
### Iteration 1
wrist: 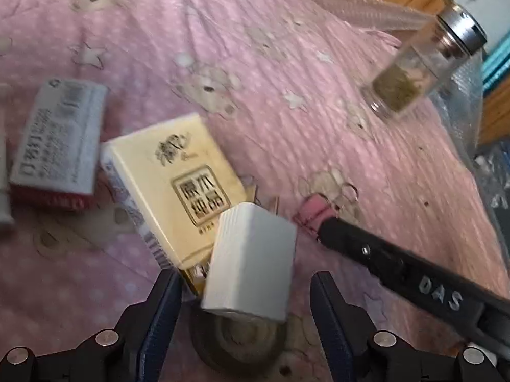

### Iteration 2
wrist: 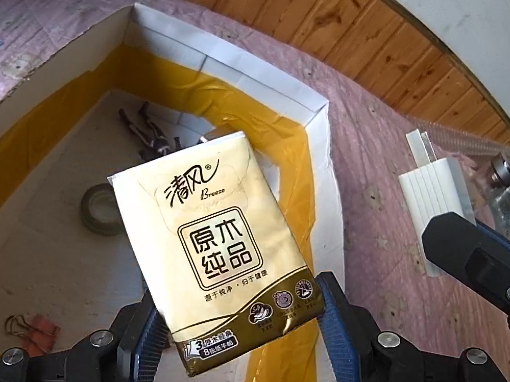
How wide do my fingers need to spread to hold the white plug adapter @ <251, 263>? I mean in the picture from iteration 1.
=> About 35mm
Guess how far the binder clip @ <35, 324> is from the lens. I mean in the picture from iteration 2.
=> About 173mm
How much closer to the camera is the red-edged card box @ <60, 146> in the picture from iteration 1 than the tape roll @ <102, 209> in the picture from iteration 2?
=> 140mm
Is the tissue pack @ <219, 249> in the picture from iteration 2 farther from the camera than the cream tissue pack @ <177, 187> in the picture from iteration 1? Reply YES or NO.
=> NO
